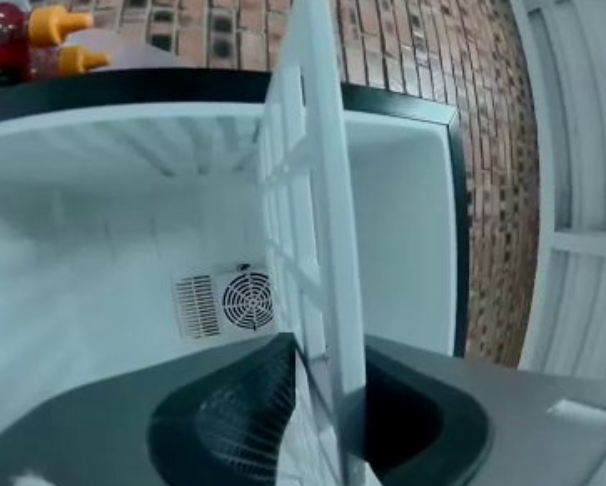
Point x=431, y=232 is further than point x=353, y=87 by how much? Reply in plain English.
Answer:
It's 0.064 m deeper.
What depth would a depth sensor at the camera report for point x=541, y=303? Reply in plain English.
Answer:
Close to 1.160 m.
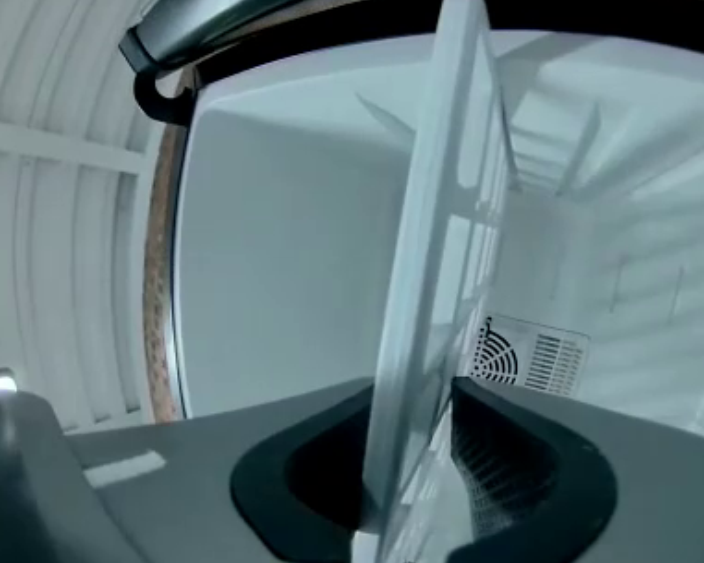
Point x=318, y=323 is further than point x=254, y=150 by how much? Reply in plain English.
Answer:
It's 0.089 m deeper.
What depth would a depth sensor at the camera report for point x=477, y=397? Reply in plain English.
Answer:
Close to 0.086 m.
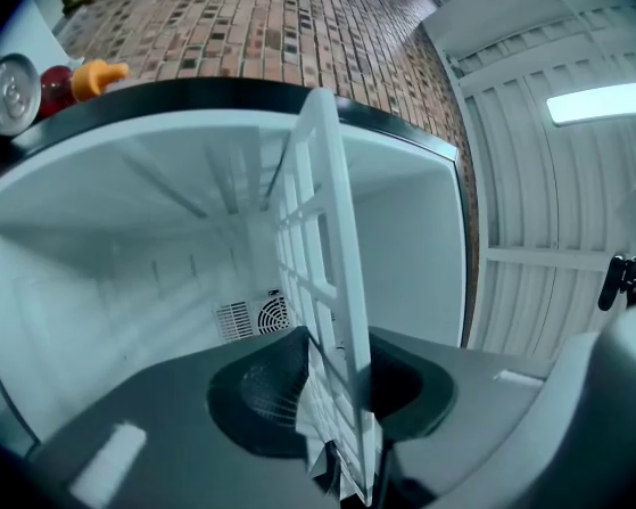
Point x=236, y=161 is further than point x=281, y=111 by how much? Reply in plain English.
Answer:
It's 0.036 m deeper.
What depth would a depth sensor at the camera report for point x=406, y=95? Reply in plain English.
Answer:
Close to 0.549 m.
